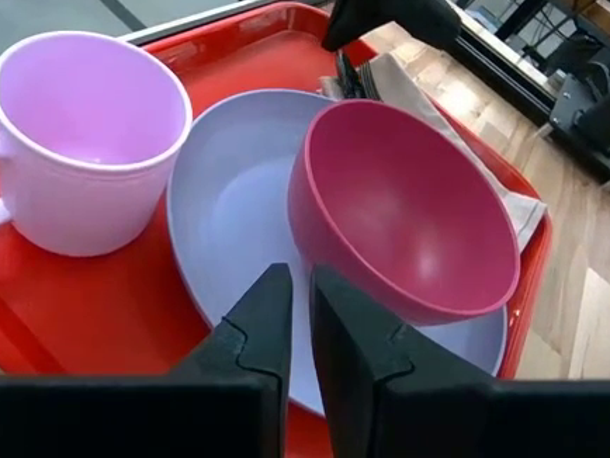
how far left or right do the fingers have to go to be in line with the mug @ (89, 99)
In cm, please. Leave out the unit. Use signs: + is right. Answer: -10.5
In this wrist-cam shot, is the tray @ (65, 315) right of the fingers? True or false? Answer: False.
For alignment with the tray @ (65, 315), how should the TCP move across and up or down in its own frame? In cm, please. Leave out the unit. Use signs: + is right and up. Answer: [-11.4, -7.7]
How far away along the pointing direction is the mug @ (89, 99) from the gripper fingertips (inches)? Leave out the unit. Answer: 6.2
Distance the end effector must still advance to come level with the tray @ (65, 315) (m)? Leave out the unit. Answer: 0.107
